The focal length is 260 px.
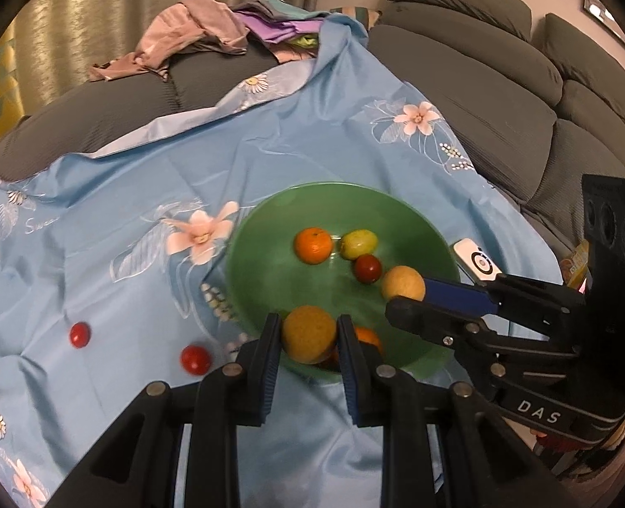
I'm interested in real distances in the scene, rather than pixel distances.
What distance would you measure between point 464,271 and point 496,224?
15.9 centimetres

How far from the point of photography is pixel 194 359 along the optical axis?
19.4 centimetres

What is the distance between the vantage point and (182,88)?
0.41m

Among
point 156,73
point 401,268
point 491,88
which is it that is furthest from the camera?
point 491,88

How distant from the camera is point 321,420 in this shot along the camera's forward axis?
0.17 metres

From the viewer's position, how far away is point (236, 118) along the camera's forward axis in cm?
49.0

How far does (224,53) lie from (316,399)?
66.9 cm

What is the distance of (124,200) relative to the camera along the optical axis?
1.092 ft

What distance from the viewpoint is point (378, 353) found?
89mm

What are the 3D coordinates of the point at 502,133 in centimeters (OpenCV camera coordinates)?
(50.0, -32.1, 47.8)

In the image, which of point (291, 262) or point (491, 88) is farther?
point (491, 88)

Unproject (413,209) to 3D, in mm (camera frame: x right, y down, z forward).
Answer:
(108, -48, 254)

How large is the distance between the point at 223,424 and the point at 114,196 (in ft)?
1.49

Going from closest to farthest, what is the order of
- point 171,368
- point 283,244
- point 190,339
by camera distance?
point 171,368, point 190,339, point 283,244

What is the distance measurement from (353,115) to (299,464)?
66.0 cm

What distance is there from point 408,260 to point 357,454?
20.9cm

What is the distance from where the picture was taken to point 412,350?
194 mm

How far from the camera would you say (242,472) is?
15.0 centimetres

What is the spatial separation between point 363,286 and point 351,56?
62.6 cm

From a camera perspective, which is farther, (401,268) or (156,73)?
(156,73)

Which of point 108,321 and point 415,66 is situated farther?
point 415,66

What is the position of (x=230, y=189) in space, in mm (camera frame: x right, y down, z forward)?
(-115, -90, 337)

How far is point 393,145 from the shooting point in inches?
20.80
